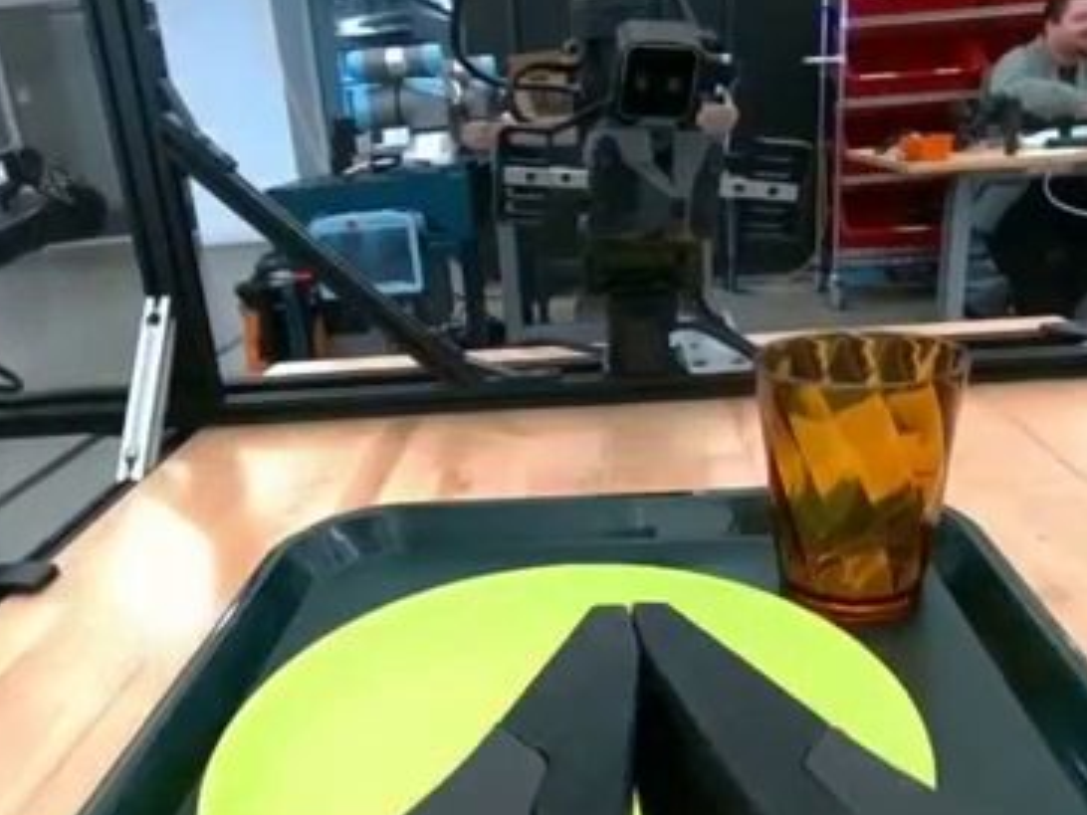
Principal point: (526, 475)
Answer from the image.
Tell me the x, y and z of the cup as seen from the camera, in cm, with x right, y up, z backward. (13.2, 3.2, -37.8)
